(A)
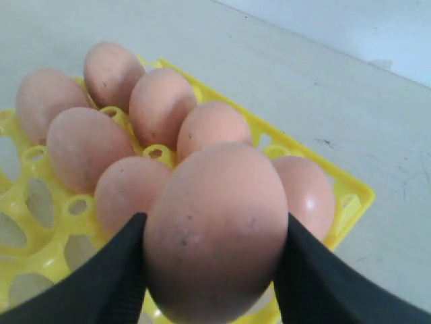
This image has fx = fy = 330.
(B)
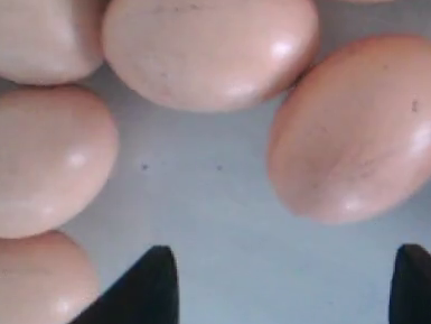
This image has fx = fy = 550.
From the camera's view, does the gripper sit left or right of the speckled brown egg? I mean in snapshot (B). right
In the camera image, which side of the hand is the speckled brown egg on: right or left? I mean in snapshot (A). left
